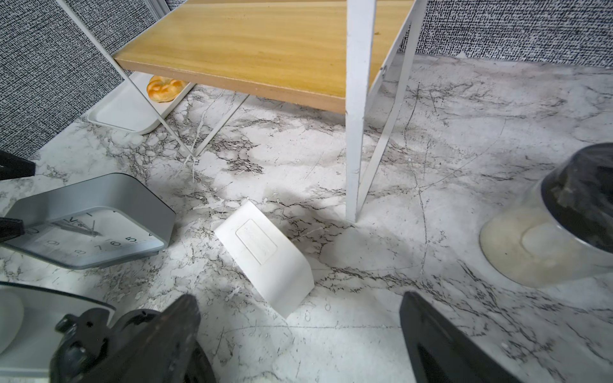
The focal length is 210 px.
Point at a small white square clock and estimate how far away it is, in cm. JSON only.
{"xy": [266, 259], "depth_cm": 16.6}
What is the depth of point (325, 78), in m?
0.14
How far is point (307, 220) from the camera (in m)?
0.27
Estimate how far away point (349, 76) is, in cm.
11.4
